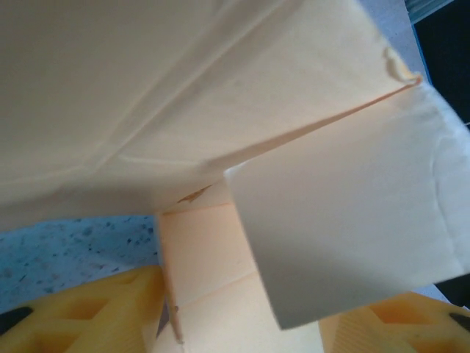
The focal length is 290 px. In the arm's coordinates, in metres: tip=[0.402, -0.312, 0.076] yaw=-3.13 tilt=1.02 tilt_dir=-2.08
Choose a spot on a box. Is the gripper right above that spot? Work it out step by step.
Box: pixel (345, 221)
Where the gripper would land: (238, 281)
Error right in the picture ≈ -0.005 m, ignoring height (the point only appears right of the landing spot because of the viewpoint)
Error up in the picture ≈ 0.013 m
Picture right, in the arm's axes = (cos(yaw), sin(yaw)) = (cos(-3.13), sin(-3.13)) = (-1.000, -0.012)
Picture up, in the arm's axes = (-sin(yaw), cos(yaw)) = (0.012, -1.000)
Move = error right * picture right + error up * picture up = -0.005 * (-1.000, -0.012) + 0.013 * (0.012, -1.000) = (0.005, -0.013) m
New position = tip + move = (0.402, -0.312) + (0.005, -0.013) = (0.407, -0.325) m
Distance to move = sqrt(0.005^2 + (-0.013)^2) = 0.014 m
Lined up (within 0.02 m)? 0.014 < 0.02, so yes
